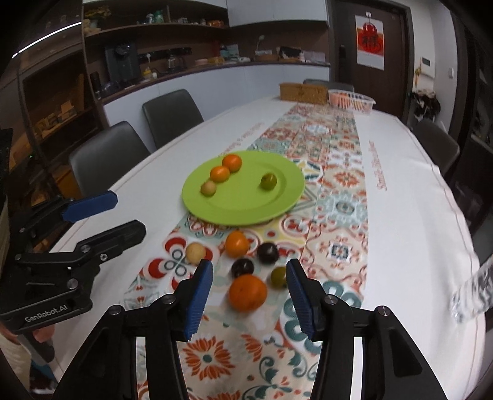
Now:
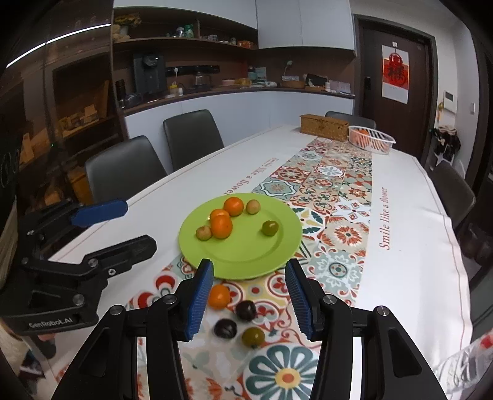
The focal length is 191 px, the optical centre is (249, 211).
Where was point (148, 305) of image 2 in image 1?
[161, 270]
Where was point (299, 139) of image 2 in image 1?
[281, 106]
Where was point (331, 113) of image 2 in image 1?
[308, 81]
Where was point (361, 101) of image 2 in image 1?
[337, 69]
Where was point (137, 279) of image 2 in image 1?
[143, 249]
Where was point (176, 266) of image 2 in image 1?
[183, 227]
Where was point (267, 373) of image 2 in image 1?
hidden
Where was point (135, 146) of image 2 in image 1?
[117, 132]
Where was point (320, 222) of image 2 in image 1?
[318, 169]
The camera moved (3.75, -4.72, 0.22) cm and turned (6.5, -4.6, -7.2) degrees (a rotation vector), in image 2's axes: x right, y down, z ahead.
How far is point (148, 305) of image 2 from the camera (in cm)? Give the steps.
In image 1: (161, 270)
Lens distortion: too large to triangulate
Estimated depth: about 23.5 cm
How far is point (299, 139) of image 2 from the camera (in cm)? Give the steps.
In image 1: (281, 106)
Lens distortion: too large to triangulate
Estimated depth: about 84.8 cm
